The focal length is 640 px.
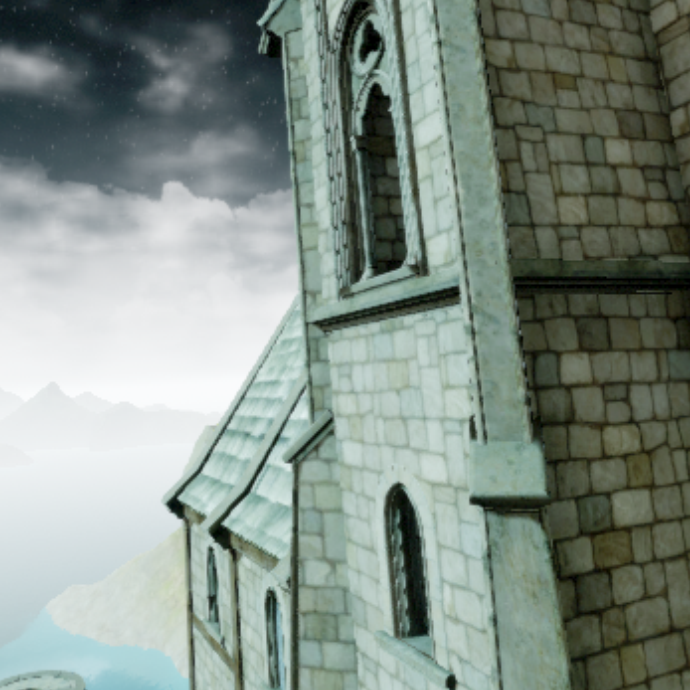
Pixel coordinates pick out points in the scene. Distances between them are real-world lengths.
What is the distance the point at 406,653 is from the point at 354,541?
1624 mm

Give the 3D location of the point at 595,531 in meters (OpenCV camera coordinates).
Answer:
(2.43, 1.78, 6.82)

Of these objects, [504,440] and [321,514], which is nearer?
[504,440]

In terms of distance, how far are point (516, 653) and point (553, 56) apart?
6137 millimetres

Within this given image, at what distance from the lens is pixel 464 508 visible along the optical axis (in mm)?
7187

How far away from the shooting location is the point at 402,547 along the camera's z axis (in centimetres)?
857

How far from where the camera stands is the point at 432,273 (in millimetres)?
7322

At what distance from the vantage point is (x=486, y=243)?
256 inches

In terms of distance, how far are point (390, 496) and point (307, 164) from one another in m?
5.12

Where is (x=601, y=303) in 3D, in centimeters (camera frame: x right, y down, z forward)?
(274, -50, 717)

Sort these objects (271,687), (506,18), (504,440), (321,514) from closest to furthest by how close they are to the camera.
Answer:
(504,440) → (506,18) → (321,514) → (271,687)

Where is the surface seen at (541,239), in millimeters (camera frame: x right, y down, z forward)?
(2032, -1143, 6795)

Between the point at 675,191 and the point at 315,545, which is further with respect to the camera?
the point at 315,545

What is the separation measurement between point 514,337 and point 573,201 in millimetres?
1864

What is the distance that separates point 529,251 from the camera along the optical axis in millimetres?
6695

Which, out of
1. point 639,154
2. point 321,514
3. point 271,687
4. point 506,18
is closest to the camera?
point 506,18

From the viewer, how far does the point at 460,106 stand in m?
6.58

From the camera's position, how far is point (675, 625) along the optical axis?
283 inches

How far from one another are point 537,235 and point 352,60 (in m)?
4.16

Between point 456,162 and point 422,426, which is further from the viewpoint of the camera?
point 422,426

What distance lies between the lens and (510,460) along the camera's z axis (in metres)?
6.24

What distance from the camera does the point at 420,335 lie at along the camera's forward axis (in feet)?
25.1

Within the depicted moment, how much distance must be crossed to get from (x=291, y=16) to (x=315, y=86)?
1515 mm
